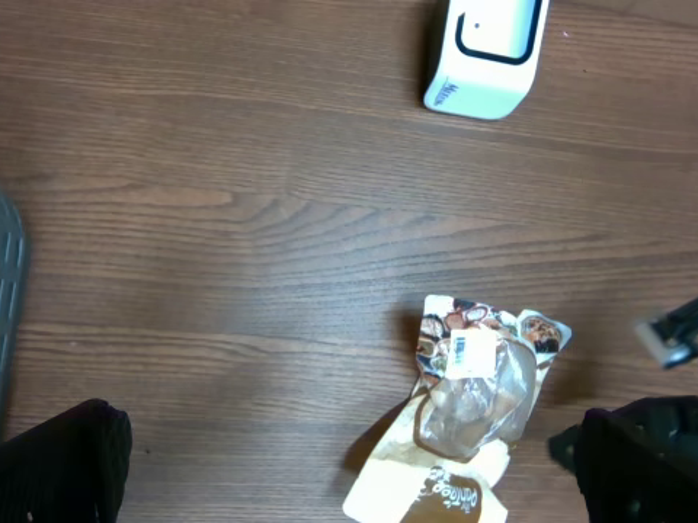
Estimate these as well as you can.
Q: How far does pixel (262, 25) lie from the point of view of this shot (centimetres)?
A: around 44.6 cm
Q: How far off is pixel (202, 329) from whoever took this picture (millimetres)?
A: around 397 mm
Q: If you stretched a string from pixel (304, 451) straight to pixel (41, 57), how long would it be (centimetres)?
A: around 40.8 cm
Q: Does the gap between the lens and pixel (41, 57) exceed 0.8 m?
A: no
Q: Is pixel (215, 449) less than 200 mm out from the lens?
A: no
